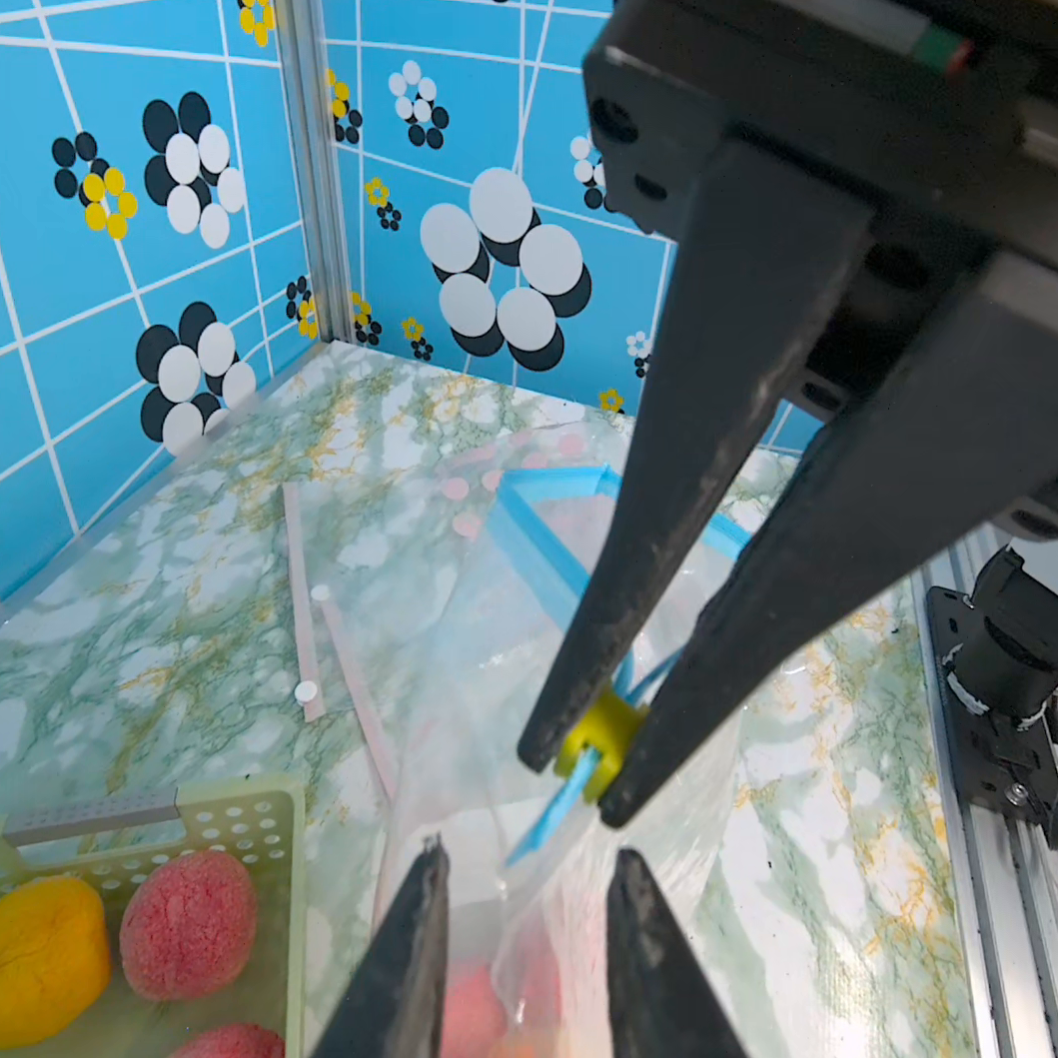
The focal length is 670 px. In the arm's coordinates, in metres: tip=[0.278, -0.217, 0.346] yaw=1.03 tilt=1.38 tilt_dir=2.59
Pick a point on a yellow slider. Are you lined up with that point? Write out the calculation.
Yellow slider: pixel (600, 735)
Where the gripper would land if lowered straight down: below the image
Gap right in the image ≈ 0.012 m
Gap up in the image ≈ 0.012 m
Image right, in the arm's axes = (cos(yaw), sin(yaw)) = (cos(1.03), sin(1.03)) = (0.515, 0.857)
Image up, in the arm's axes = (-sin(yaw), cos(yaw)) = (-0.857, 0.515)
Move = gap right × image right + gap up × image up = 0.012 × (0.515, 0.857) + 0.012 × (-0.857, 0.515) = (-0.004, 0.016) m
Goal = tip + move = (0.278, -0.217) + (-0.004, 0.016) = (0.274, -0.201) m
Length of the move = √((-0.004)² + 0.016²) = 0.016 m
Lined up (within 0.02 m)? 0.016 < 0.02, so yes
